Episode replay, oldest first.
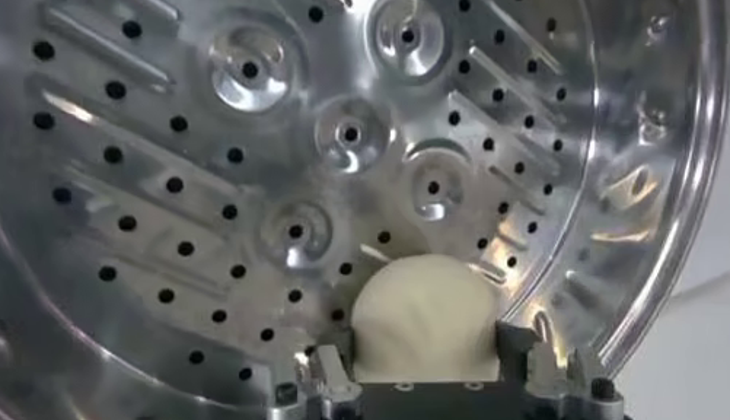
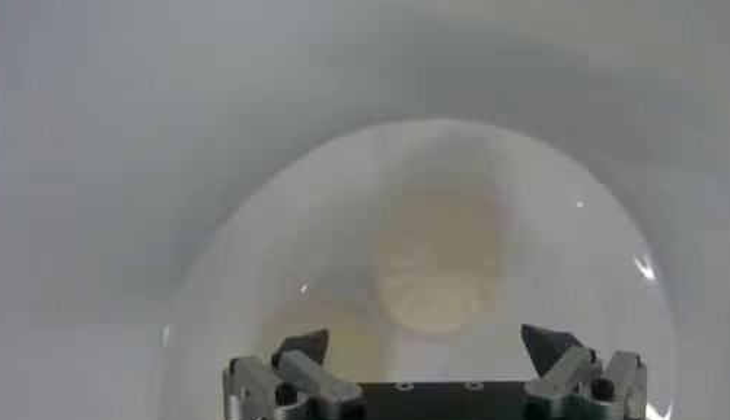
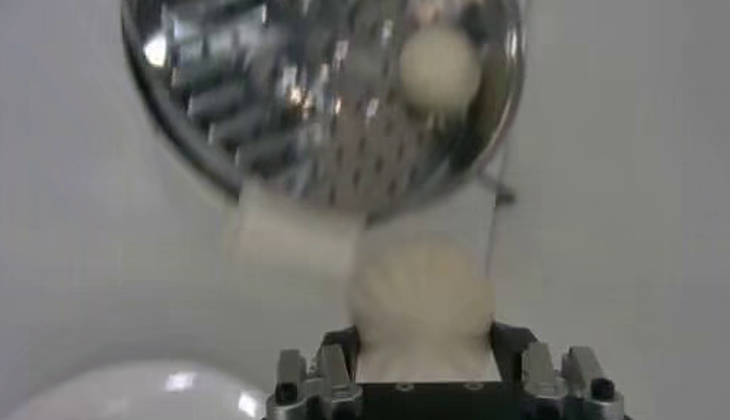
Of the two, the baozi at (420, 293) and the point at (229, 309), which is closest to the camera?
The baozi at (420, 293)
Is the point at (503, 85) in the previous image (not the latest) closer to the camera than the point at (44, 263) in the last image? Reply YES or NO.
YES
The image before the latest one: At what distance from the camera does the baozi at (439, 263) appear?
11.3 inches
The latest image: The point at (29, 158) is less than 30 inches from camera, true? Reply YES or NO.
YES
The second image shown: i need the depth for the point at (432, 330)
11.4 inches
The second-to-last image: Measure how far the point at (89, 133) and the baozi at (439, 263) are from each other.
8.0 inches
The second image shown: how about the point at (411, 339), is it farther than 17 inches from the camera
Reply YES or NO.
NO
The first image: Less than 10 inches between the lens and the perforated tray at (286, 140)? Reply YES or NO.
YES
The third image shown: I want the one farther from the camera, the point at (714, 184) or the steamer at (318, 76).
The point at (714, 184)
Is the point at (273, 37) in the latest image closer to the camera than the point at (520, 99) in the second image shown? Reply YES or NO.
NO
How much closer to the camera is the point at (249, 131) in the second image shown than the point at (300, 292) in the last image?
9.6 inches
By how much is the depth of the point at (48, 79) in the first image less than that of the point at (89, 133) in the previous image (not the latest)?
3.2 inches
